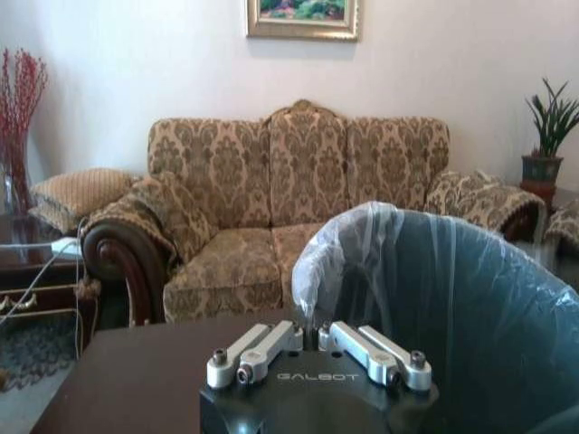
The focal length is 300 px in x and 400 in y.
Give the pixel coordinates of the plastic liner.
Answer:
(362,237)

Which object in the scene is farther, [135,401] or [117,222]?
[117,222]

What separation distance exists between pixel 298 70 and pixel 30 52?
69.12 inches

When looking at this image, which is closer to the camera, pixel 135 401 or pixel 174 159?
pixel 135 401

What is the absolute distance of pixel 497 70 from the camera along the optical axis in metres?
2.428

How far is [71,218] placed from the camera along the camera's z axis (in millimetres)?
1557

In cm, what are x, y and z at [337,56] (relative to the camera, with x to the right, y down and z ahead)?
(34.0, -90.6, 221.5)

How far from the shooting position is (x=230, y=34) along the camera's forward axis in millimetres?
2071

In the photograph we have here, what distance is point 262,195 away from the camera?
6.372 feet

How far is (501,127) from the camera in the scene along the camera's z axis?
99.52 inches

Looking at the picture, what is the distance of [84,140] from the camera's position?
202.8cm

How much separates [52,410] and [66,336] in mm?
1341

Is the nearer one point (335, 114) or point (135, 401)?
point (135, 401)

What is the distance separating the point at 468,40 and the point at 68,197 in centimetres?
290.0

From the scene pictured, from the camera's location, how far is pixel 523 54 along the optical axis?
244.0 centimetres

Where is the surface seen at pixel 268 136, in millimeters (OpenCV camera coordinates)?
(-164, -401, 1971)

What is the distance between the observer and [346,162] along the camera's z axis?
203.9 centimetres

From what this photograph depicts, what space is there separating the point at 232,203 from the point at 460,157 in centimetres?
194.6
